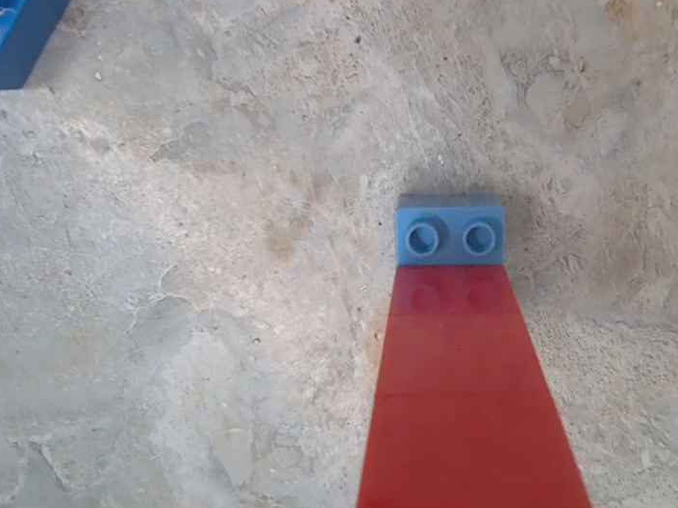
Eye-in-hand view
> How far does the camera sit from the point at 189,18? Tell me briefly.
Roughly 19.0 centimeters from the viewpoint.
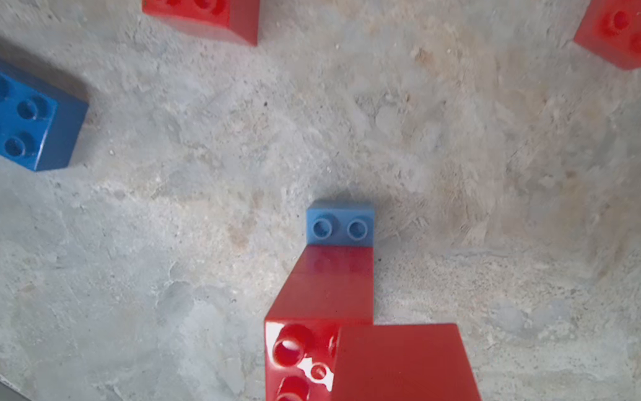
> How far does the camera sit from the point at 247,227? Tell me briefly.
Roughly 22.3 centimeters from the viewpoint.
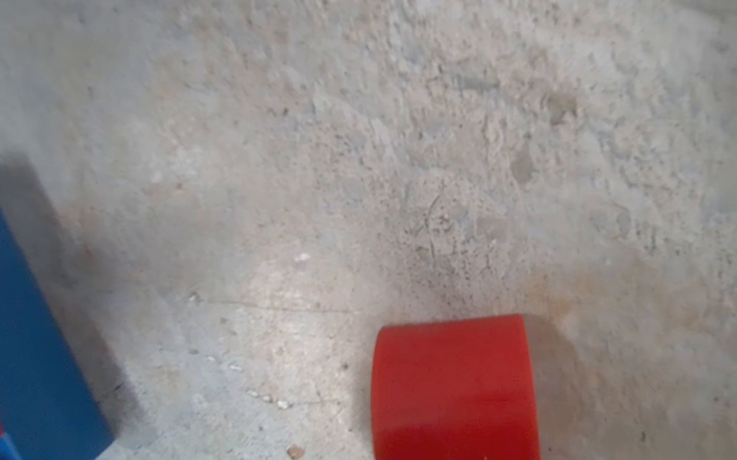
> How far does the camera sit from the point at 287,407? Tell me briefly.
Roughly 11.7 centimeters from the viewpoint.
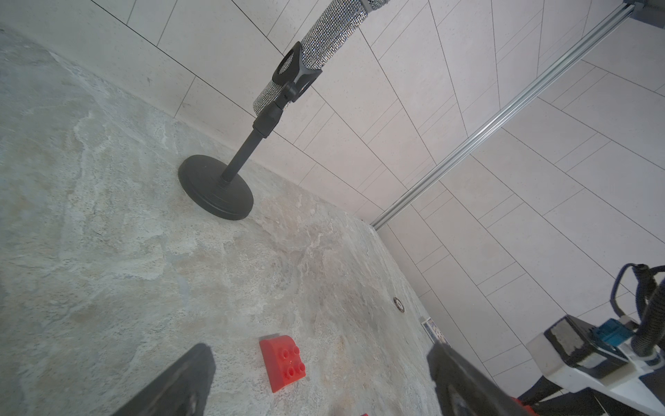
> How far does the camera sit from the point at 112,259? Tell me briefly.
Roughly 18.8 centimeters from the viewpoint.
